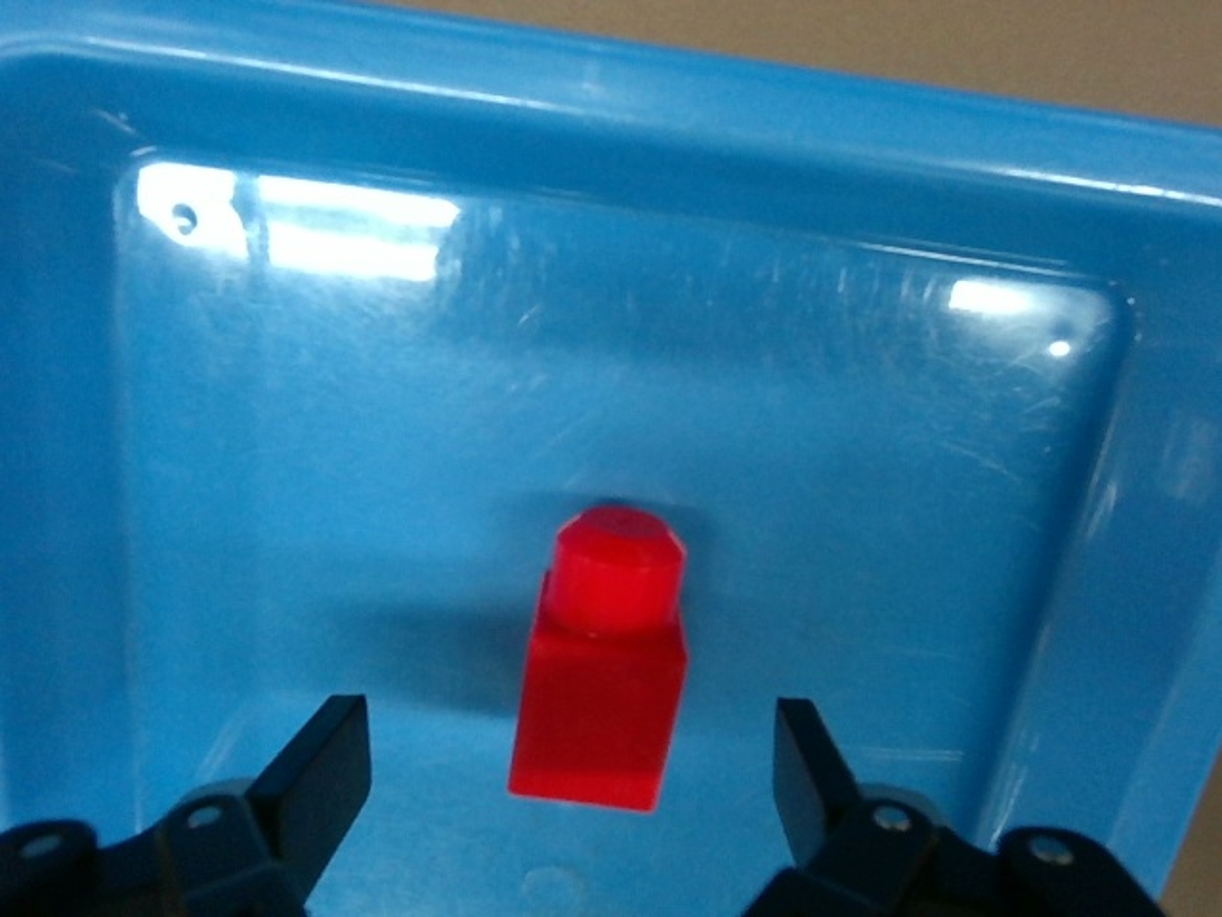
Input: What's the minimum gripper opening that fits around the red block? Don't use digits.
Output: three centimetres
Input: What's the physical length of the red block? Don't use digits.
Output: six centimetres
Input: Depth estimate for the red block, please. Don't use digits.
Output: fifteen centimetres
